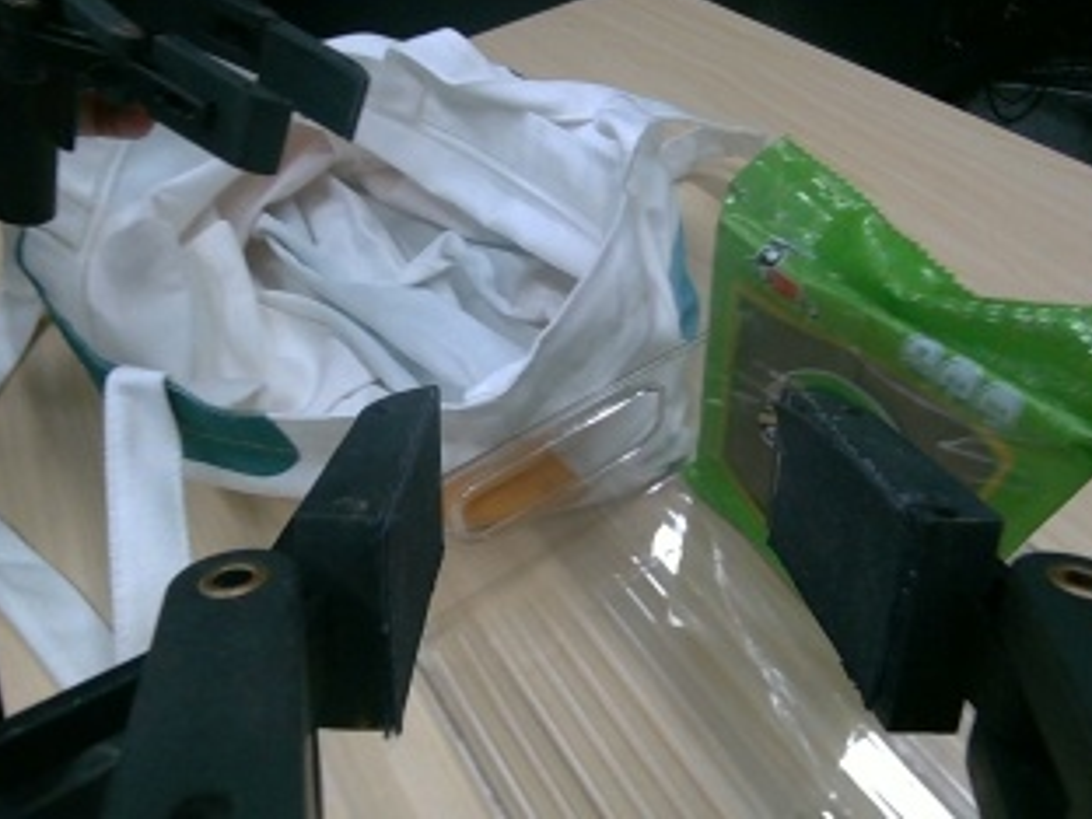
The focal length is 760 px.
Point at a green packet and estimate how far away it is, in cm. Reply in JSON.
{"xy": [1030, 390], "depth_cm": 15.8}
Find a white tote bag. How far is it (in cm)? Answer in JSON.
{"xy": [446, 253], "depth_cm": 38.6}
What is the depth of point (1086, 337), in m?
0.150
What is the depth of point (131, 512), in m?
0.245
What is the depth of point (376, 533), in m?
0.070
